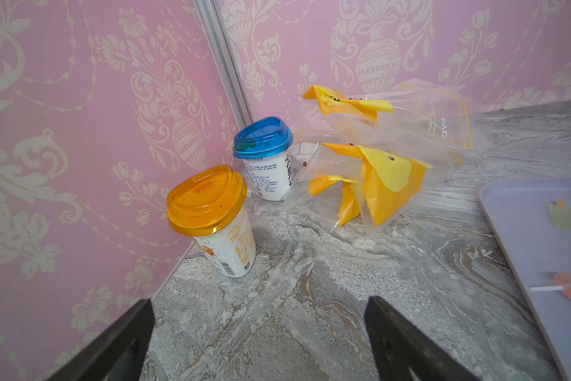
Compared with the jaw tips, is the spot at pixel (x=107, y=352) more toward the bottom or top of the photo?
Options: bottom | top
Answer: bottom
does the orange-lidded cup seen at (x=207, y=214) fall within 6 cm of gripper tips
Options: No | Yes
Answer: No
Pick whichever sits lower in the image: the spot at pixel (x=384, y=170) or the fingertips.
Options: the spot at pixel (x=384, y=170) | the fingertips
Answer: the fingertips
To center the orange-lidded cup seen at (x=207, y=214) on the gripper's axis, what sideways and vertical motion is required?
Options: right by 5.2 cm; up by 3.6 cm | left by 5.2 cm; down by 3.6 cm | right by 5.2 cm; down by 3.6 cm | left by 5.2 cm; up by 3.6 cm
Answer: left by 5.2 cm; down by 3.6 cm
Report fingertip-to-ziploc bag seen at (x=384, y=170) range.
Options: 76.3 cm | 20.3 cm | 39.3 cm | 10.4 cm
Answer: 20.3 cm
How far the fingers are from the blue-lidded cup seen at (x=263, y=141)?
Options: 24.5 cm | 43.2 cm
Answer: 24.5 cm
